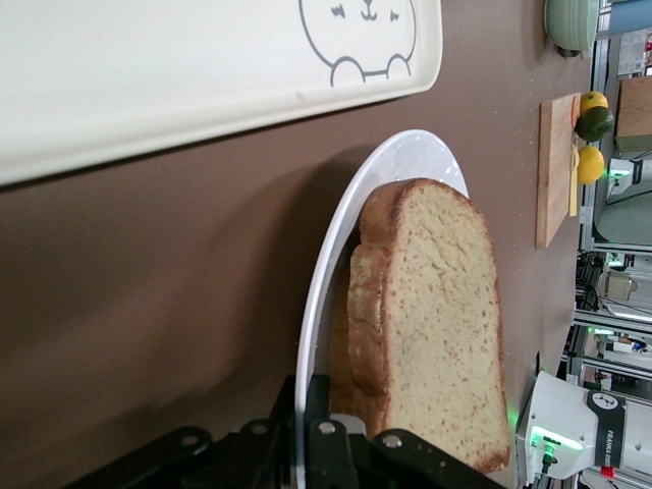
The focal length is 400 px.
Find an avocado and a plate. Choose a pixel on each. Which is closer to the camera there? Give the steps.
Avocado: pixel (596, 121), depth ≈ 78.1 cm
Plate: pixel (415, 153), depth ≈ 20.1 cm
Comparison: 20.1 < 78.1
Closer to the camera: plate
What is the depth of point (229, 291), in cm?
14.9
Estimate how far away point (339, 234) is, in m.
0.15
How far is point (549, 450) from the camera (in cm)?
69.6
